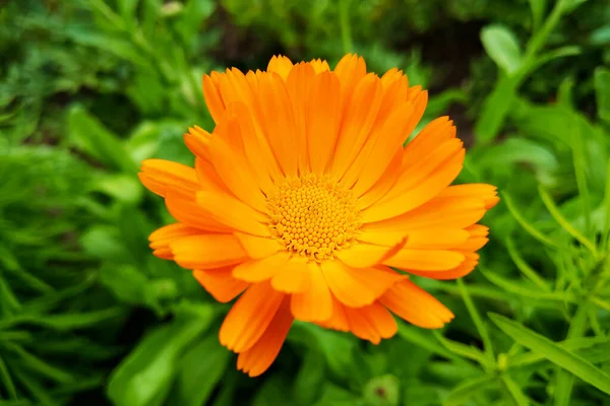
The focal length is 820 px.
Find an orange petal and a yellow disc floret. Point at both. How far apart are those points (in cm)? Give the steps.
Orange petal: at (434, 215), depth: about 13.3 cm
Yellow disc floret: at (313, 216), depth: about 15.2 cm
Offset across the image: about 1.9 cm
Depth offset = 15.2 - 13.3 = 1.9 cm
Straight-line distance = sqrt(offset across the image^2 + depth offset^2) = sqrt(1.9^2 + 1.9^2) = 2.7 cm
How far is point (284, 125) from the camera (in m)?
0.138
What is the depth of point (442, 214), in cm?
13.2
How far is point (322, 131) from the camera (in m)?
0.144
